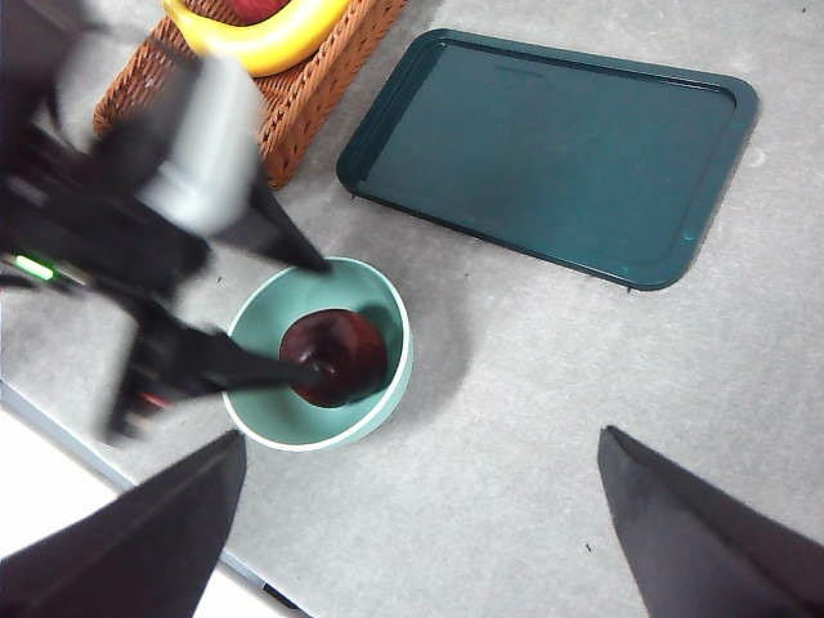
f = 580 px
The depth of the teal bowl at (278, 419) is 345 mm.
